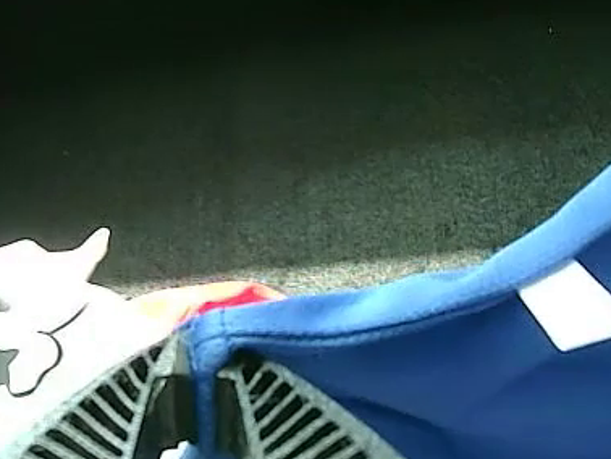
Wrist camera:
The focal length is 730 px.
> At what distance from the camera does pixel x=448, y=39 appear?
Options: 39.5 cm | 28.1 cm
39.5 cm
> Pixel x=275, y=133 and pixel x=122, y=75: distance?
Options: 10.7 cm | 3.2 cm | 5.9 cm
10.7 cm
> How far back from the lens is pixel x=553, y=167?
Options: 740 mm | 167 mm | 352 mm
352 mm
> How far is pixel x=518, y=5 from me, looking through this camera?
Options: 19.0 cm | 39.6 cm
39.6 cm
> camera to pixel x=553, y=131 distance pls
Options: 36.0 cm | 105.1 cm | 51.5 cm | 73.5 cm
36.0 cm
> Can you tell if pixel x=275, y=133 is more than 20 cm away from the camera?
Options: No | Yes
Yes
